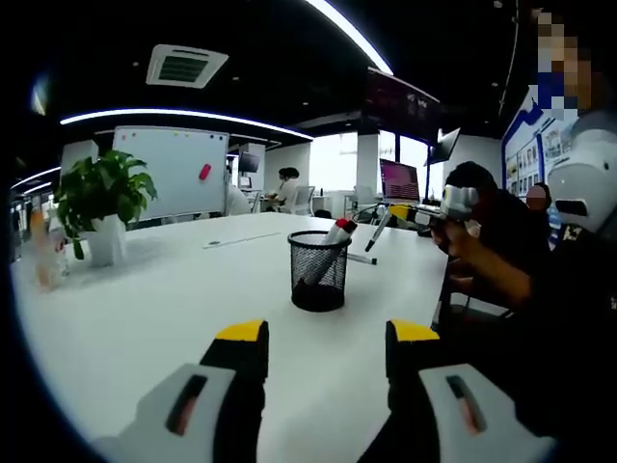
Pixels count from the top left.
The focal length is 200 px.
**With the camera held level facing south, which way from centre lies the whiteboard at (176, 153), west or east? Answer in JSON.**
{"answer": "east"}

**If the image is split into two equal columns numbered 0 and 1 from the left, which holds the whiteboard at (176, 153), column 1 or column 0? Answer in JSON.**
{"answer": "column 0"}

